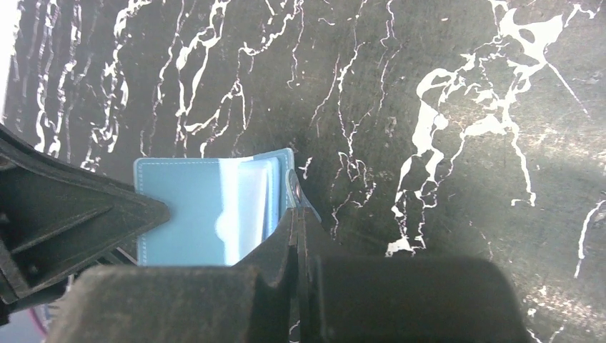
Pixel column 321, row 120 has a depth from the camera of 22 centimeters.
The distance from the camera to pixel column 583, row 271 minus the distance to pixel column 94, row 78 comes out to -19 centimeters.
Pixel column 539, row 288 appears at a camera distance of 16 centimeters.
